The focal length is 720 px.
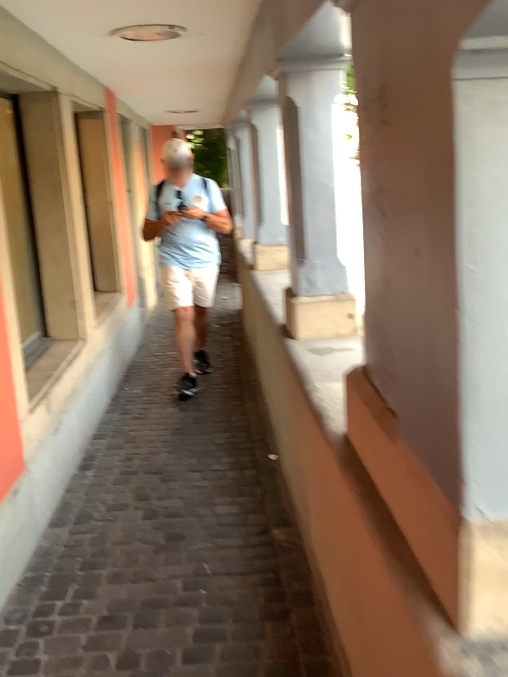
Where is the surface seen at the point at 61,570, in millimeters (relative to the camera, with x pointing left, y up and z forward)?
(704, -846, 2649)

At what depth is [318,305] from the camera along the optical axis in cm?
307

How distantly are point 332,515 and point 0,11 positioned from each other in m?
2.31

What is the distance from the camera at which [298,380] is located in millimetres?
2717

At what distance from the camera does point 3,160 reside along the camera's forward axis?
3070 millimetres

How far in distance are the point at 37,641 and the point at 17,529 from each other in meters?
0.47

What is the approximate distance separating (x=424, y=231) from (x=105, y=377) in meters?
3.52

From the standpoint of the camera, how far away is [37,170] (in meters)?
3.85

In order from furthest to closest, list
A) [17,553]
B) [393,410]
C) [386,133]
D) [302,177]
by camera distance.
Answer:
1. [302,177]
2. [17,553]
3. [393,410]
4. [386,133]

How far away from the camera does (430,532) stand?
1263 millimetres

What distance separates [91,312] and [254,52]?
6.09 ft

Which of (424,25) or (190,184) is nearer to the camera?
(424,25)

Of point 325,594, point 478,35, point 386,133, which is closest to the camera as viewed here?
point 478,35

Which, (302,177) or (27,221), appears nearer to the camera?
(302,177)

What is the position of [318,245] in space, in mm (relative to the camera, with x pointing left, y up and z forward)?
(-271, 391, 3022)

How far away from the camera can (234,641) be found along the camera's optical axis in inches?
87.5

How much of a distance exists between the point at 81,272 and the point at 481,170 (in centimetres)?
351

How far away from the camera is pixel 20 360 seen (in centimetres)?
283

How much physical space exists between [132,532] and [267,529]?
541 mm

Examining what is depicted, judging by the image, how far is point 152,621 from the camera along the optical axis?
91.9 inches

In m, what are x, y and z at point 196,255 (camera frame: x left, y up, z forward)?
(0.37, 0.54, 4.66)

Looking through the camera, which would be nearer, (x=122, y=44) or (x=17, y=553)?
(x=17, y=553)

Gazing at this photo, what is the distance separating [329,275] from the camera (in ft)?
9.86
